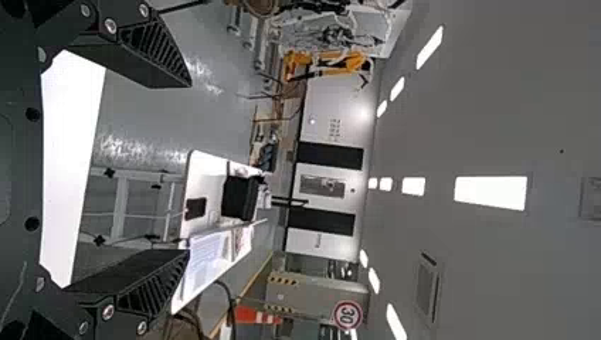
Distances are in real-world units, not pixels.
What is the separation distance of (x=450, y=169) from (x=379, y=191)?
399.6 centimetres

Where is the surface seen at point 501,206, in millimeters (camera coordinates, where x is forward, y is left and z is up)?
(2610, -1713, -324)

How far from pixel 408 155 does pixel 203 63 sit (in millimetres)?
4045

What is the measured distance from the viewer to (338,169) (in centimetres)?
928.7

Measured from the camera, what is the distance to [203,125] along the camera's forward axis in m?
2.888

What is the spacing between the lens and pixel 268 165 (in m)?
5.579

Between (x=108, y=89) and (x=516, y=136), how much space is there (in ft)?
9.730

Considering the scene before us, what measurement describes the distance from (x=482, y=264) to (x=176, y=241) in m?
2.760

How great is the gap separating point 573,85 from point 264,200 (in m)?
2.138

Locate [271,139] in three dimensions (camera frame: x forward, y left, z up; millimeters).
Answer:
(5686, 549, 535)

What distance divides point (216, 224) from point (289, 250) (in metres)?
8.199

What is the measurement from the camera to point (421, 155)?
15.944 feet

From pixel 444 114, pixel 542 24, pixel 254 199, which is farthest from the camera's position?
pixel 444 114

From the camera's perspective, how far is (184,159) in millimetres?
2583

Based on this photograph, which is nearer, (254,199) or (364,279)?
(254,199)

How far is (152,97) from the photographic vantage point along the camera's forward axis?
206.6 centimetres

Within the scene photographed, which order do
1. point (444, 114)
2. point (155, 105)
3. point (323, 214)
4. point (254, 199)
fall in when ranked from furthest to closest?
1. point (323, 214)
2. point (444, 114)
3. point (155, 105)
4. point (254, 199)

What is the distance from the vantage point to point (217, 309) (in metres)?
4.163

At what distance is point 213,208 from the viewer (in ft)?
4.470

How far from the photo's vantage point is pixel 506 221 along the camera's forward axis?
2.512 meters

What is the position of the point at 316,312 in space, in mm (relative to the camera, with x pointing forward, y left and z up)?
(7660, -391, -3615)

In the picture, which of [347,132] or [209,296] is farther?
[347,132]

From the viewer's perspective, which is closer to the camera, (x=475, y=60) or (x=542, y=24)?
(x=542, y=24)
